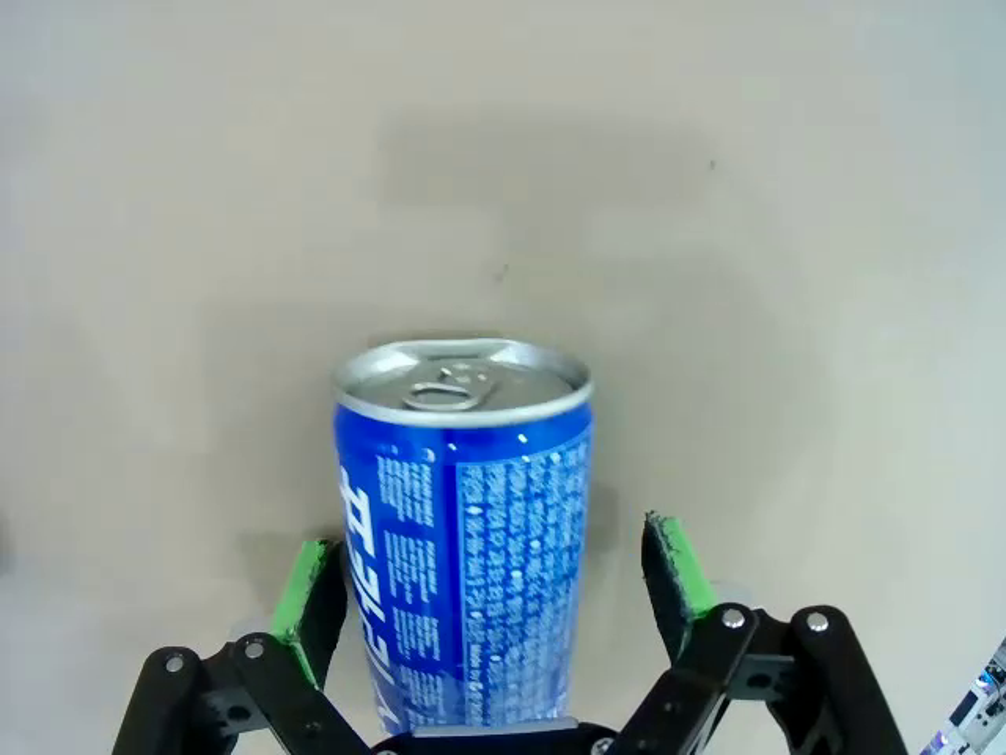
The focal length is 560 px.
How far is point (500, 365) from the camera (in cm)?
12.5
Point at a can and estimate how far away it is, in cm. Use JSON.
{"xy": [462, 436], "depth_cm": 9.1}
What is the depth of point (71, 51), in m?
0.099
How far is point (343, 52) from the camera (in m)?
0.113
